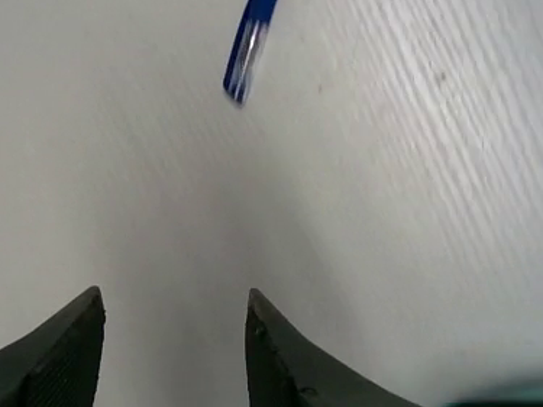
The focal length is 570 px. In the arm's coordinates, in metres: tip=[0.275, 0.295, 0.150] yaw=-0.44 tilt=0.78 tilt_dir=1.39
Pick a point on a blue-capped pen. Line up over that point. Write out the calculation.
Blue-capped pen: pixel (262, 0)
Going straight down, the gripper lands at: (251, 234)
Error right in the picture ≈ 0.004 m
Error up in the picture ≈ 0.108 m
Picture right, in the arm's axes = (cos(yaw), sin(yaw)) = (cos(-0.44), sin(-0.44)) = (0.905, -0.426)
Picture up, in the arm's axes = (-sin(yaw), cos(yaw)) = (0.426, 0.905)
Move = error right * picture right + error up * picture up = 0.004 * (0.905, -0.426) + 0.108 * (0.426, 0.905) = (0.050, 0.096) m
New position = tip + move = (0.275, 0.295) + (0.050, 0.096) = (0.325, 0.391) m
Length of the move = sqrt(0.050^2 + 0.096^2) = 0.108 m
Lined up before moving (within 0.02 m)? 0.108 >= 0.02, so no
